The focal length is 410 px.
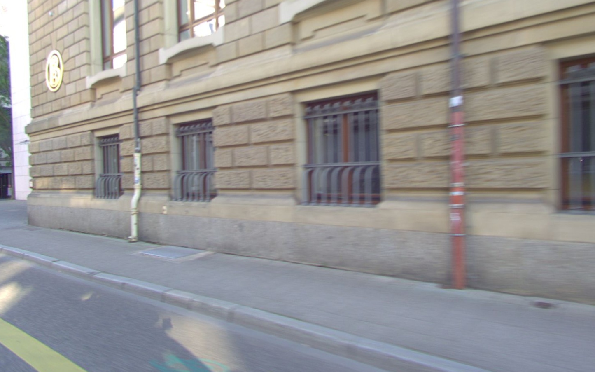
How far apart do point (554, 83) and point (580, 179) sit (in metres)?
1.04

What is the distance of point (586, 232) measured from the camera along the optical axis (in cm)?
424

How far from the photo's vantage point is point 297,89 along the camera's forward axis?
22.0ft

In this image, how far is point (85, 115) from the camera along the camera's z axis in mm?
10806

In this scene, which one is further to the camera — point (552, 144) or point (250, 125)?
point (250, 125)

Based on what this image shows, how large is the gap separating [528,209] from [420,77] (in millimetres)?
1995

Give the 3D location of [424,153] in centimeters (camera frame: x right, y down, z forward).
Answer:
(163, -41, 535)

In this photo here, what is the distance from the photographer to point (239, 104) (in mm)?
7290

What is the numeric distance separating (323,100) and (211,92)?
240cm

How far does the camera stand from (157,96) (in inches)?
344

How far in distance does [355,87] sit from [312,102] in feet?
3.13

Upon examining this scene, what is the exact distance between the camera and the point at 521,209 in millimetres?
4608

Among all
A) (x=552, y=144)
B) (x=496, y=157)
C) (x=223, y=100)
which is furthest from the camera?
(x=223, y=100)

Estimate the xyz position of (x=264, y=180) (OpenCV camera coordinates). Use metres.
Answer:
(-0.58, -0.09, 7.03)

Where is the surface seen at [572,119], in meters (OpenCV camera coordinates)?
(3.04, -0.72, 4.65)

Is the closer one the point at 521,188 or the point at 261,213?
the point at 521,188

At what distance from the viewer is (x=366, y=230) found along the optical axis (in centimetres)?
578

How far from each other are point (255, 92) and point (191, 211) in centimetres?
271

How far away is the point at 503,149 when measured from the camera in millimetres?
4780

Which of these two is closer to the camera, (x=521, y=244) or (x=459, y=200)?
(x=521, y=244)

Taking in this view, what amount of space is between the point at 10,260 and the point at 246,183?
542 centimetres

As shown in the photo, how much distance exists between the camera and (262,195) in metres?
7.08

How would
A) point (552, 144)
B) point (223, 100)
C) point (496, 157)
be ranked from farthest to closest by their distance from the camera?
point (223, 100) > point (496, 157) > point (552, 144)
